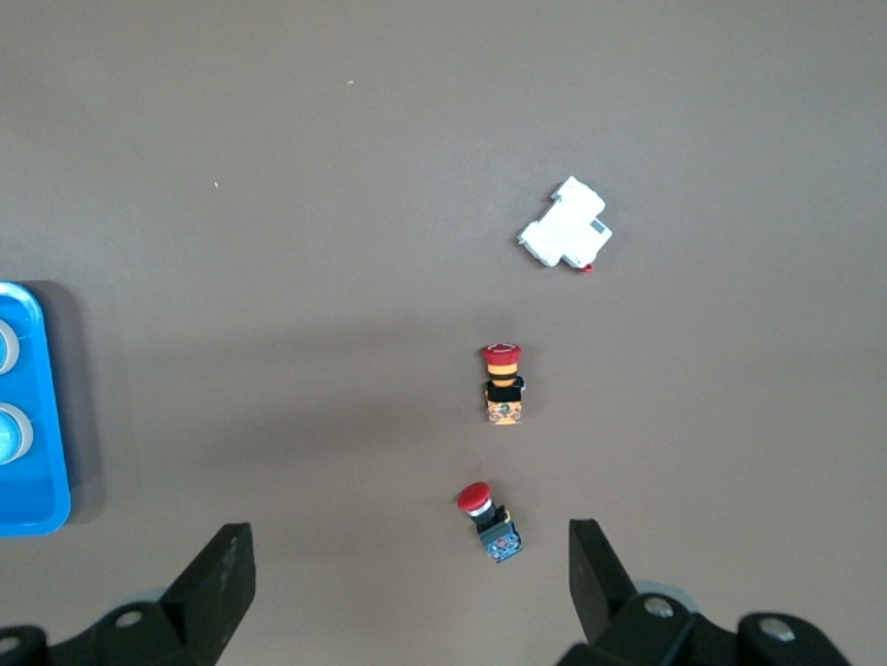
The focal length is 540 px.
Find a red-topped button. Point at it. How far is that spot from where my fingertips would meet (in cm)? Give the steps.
Where the fingertips would meet: at (411, 530), depth: about 16.4 cm
Red-topped button: at (476, 496), depth: about 55.3 cm
Ahead = object depth - fingertip depth = 55.3 - 16.4 = 38.9 cm
Right of the fingertips: about 4.1 cm
Down from the fingertips: about 10.6 cm
Distance = sqrt(ahead^2 + right^2 + down^2) = sqrt(38.9^2 + 4.1^2 + 10.6^2) = 40.5 cm
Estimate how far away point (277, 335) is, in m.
0.55
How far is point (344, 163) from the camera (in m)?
0.53
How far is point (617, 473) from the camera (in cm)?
57.3
